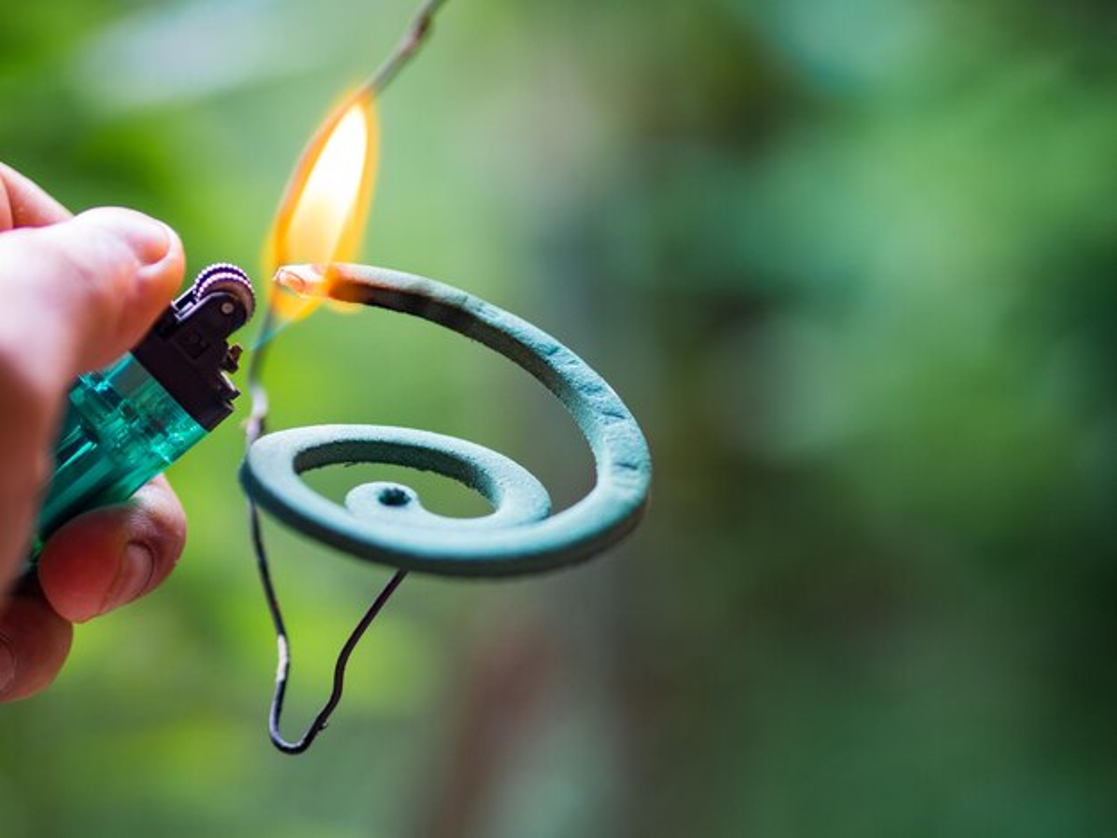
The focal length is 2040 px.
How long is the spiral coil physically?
Probably 6.0 centimetres.
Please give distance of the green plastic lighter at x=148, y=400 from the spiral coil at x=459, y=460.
5.2 centimetres
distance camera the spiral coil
Approximately 32.9 centimetres.
